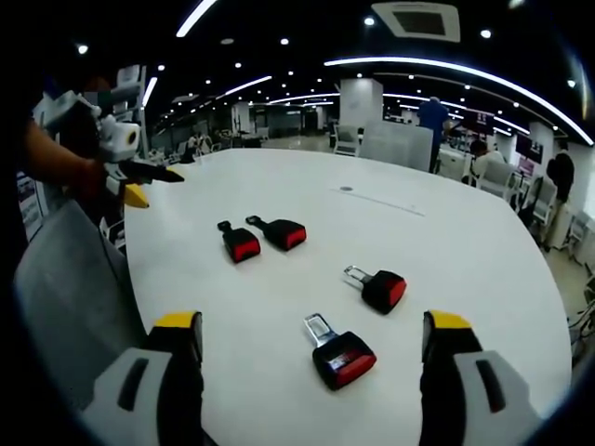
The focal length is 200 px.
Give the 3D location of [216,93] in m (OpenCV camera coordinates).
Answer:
(-2.979, -4.557, 5.016)

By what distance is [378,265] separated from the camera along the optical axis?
28.8 cm

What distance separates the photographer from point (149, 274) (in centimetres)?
25.9

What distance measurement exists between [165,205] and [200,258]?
38.1 cm

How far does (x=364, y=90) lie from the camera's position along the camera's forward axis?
4482 mm

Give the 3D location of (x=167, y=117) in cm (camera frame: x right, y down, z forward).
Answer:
(-466.5, -376.9, 471.1)

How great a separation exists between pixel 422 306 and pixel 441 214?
0.35 m

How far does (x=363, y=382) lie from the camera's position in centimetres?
13.8

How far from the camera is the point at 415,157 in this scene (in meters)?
0.94

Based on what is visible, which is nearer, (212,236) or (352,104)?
(212,236)

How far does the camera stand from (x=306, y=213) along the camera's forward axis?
44.6cm

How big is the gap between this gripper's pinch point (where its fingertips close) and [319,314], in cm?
9.7

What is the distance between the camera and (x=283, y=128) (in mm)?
5948

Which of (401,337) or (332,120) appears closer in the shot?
(401,337)

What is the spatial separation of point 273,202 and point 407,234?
336 mm

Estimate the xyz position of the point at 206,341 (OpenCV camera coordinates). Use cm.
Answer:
(-11.0, 13.0, 17.5)

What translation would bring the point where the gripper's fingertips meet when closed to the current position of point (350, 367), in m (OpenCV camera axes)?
(0.035, 0.058, 0.007)

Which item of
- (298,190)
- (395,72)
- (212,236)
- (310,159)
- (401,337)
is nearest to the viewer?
(401,337)

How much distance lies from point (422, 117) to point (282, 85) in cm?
532.3

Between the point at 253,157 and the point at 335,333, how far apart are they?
1.17 metres

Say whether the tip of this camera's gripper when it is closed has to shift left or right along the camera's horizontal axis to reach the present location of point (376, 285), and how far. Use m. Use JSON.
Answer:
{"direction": "right", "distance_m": 0.083}

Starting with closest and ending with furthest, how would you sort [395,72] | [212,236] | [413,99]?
[212,236] < [395,72] < [413,99]

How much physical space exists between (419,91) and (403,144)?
5.79m

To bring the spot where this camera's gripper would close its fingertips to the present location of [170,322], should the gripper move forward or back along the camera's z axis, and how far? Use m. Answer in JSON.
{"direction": "back", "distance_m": 0.045}

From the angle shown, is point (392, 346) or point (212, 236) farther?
point (212, 236)

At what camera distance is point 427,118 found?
6.305ft

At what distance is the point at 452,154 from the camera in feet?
6.75
